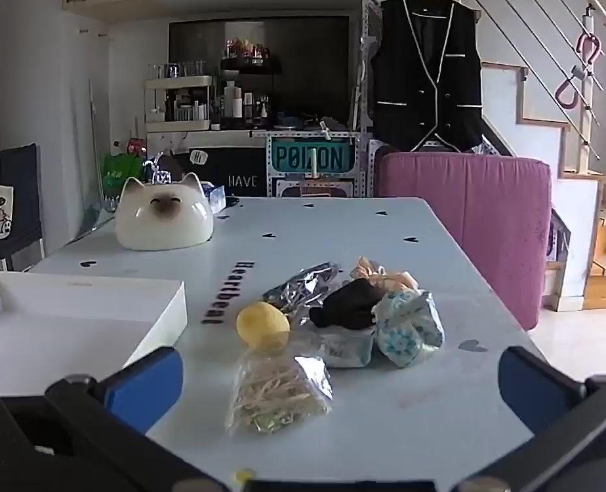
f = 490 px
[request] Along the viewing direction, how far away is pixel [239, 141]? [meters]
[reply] The camera is 2.15 m from pixel [239, 141].
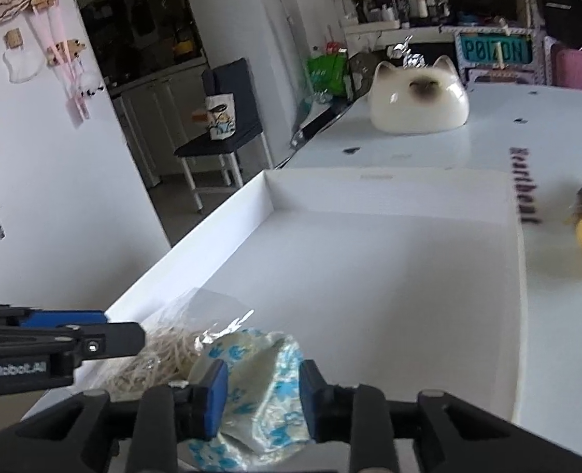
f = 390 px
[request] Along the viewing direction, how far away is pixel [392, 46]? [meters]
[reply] The camera is 1.79 m from pixel [392, 46].
